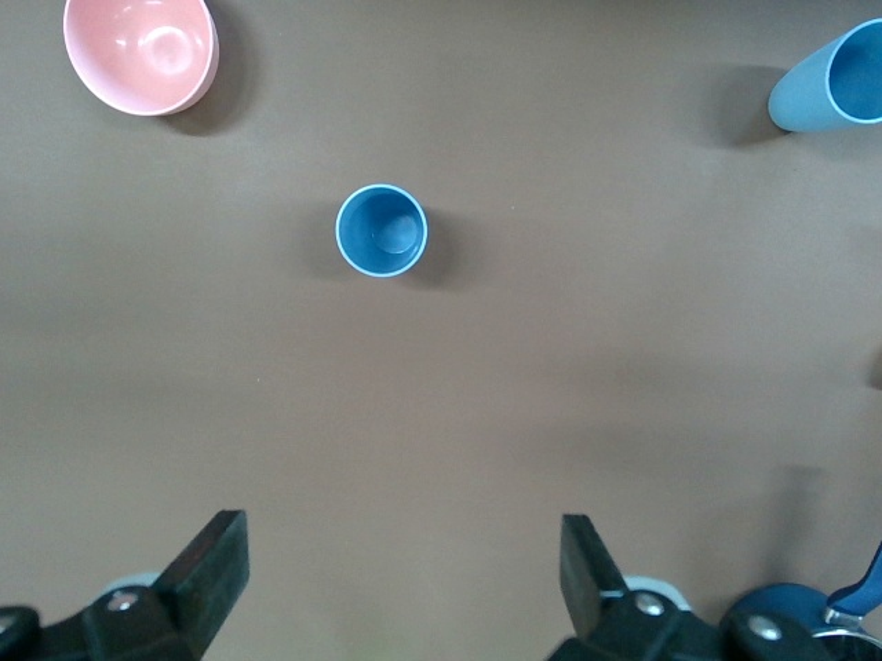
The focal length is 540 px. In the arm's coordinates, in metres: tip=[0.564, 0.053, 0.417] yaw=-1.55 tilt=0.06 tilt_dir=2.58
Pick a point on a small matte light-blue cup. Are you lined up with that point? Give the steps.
Small matte light-blue cup: at (381, 221)
Spot straight below the gripper: (443, 323)
Error right in the image ≈ -0.064 m
Error up in the image ≈ 0.109 m
Image right, in the arm's axes = (cos(yaw), sin(yaw)) = (cos(-1.55), sin(-1.55)) = (0.021, -1.000)
Image up, in the arm's axes = (-sin(yaw), cos(yaw)) = (1.000, 0.021)
Move = error right × image right + error up × image up = -0.064 × (0.021, -1.000) + 0.109 × (1.000, 0.021) = (0.108, 0.066) m
Goal = tip + move = (0.564, 0.053) + (0.108, 0.066) = (0.672, 0.119) m
Length of the move = √(0.108² + 0.066²) = 0.127 m
Lined up (within 0.02 m)? 0.127 ≥ 0.02, so no
